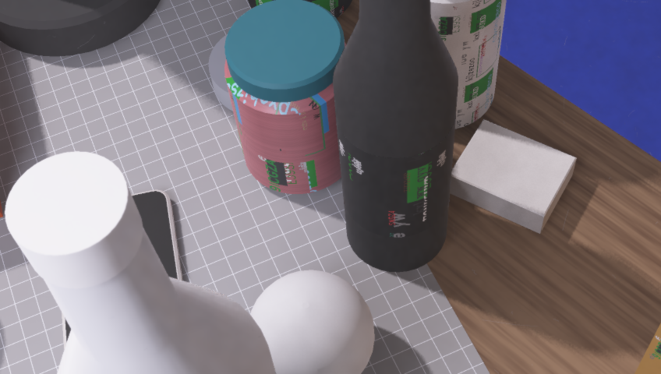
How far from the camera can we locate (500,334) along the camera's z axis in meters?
0.53

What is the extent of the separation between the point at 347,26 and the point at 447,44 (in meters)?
0.14

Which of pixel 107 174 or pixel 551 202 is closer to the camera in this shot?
pixel 107 174

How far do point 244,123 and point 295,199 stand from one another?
0.07m

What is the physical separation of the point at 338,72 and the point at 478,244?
16.6cm

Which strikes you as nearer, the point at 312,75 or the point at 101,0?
the point at 312,75

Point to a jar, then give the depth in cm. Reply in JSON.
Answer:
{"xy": [286, 93], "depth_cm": 51.0}

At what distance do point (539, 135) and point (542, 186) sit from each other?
2.22 inches

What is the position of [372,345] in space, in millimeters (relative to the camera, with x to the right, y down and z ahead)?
(21, 81, 494)

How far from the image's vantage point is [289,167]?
562mm

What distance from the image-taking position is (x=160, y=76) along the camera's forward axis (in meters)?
0.65

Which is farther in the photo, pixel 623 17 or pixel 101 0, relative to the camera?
pixel 623 17

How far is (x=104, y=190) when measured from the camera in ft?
0.77

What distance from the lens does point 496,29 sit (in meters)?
0.55

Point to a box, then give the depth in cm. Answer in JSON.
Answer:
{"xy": [511, 175], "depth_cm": 56.7}

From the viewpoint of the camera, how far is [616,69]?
5.696 ft

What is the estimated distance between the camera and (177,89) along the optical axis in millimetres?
645

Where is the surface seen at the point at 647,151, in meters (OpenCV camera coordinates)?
(0.538, -0.060, 1.634)

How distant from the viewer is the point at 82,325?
0.26 meters
